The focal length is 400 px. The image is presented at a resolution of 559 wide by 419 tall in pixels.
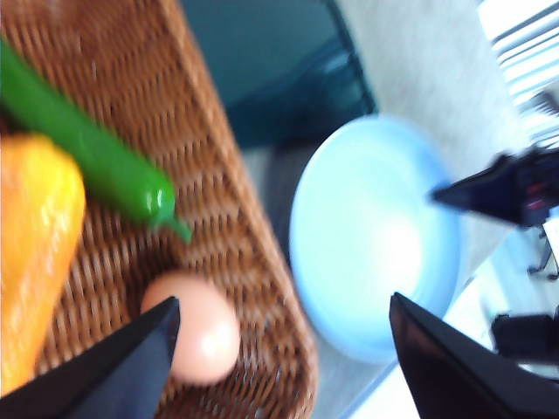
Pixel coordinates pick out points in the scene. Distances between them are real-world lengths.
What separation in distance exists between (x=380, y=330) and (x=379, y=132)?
0.180 m

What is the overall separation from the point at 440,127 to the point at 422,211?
19.8cm

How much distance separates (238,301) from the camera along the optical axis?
0.229m

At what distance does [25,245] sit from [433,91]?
21.62 inches

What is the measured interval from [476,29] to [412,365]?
0.850m

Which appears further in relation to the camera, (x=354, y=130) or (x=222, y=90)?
(x=354, y=130)

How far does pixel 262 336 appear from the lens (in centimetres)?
22.8

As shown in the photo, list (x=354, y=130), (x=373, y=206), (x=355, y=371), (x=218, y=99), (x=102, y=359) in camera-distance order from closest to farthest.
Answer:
(x=102, y=359) < (x=218, y=99) < (x=355, y=371) < (x=354, y=130) < (x=373, y=206)

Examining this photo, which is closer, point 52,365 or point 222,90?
point 52,365

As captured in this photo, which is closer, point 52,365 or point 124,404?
point 124,404

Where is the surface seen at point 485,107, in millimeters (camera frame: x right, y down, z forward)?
(340, -177, 697)

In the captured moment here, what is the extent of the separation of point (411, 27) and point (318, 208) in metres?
0.384

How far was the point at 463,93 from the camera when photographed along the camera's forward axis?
2.110 ft

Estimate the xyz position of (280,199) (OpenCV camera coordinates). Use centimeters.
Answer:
(-0.8, -0.8, 31.5)

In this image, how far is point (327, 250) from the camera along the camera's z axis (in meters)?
0.333

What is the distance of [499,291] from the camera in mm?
546

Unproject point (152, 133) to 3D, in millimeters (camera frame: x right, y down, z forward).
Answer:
(-79, -43, 228)

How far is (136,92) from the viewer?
22.9 centimetres

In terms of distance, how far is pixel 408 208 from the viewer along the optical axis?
406 mm

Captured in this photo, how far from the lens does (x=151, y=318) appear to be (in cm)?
10.7

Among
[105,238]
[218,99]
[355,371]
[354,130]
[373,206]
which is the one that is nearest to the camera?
[105,238]

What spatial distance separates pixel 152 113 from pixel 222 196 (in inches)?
2.48

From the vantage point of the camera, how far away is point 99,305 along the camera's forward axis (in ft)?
0.689
